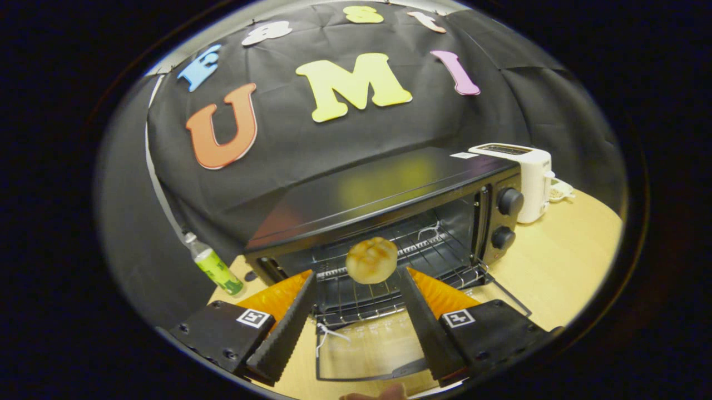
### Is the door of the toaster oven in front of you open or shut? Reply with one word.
Open

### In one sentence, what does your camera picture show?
It shows a fisheye view of a two-fingered gripper with a round, browned item at a toaster oven on a wooden table, with colourful letters on a black backdrop.

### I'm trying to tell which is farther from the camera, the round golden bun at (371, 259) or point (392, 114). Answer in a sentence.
Point (392, 114) is deeper.

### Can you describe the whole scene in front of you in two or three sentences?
A black gripper with orange inserts is in front of a black toaster oven on a light wooden table, with a round, golden-brown and cream item between its fingers. A bottle with a green label stands on the left and a white toaster on the right. Behind them, colourful letters are attached to a black cloth backdrop.

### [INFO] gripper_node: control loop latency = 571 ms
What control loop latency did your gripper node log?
The logged control loop latency was 571 ms.

